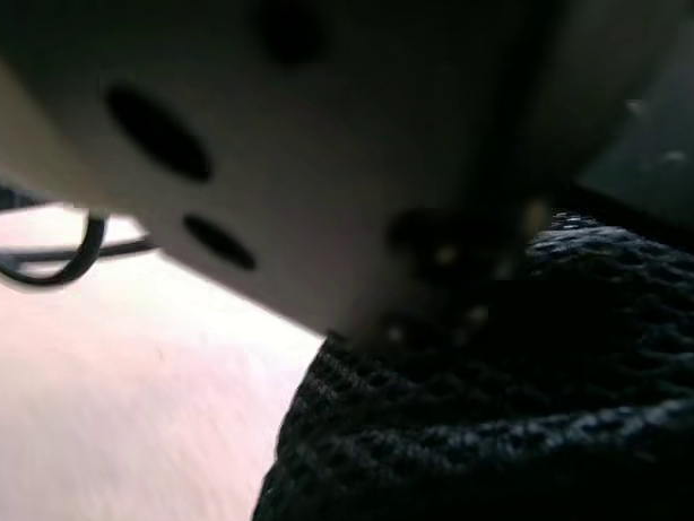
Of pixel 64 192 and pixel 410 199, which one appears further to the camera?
pixel 64 192

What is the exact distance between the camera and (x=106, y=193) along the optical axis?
72 millimetres

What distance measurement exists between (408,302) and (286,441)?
3.0cm

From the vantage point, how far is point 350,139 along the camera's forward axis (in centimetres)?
4.8

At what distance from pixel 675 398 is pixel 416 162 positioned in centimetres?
3.7

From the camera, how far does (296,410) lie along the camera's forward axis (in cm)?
7.3

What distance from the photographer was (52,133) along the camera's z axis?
6.5 centimetres

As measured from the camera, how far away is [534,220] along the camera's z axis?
54 mm

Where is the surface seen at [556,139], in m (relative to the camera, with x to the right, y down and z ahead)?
(0.022, -0.012, 0.046)

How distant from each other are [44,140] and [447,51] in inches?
2.40

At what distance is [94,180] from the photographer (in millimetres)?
70

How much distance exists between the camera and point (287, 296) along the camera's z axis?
0.070 metres

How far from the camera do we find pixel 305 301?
6.9 centimetres

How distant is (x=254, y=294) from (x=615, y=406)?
0.172ft

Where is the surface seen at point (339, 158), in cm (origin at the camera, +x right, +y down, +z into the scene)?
(-0.1, -1.1, 5.0)

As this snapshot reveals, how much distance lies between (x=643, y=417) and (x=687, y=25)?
39 mm

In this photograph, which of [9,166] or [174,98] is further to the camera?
[9,166]

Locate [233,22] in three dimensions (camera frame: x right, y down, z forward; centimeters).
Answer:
(-1.1, -2.3, 4.3)

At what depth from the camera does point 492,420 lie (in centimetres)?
5.3

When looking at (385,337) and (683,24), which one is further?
(385,337)
